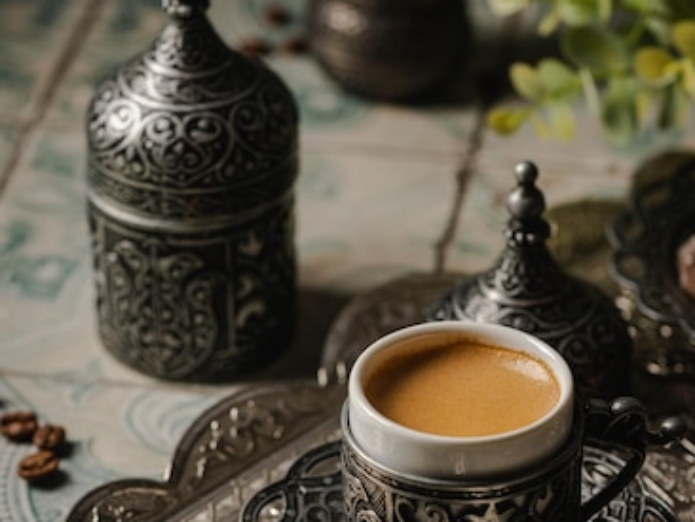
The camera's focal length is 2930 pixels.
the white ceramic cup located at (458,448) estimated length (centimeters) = 5.7
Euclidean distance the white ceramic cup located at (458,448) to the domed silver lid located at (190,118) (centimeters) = 18.2
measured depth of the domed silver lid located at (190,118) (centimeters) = 88.0
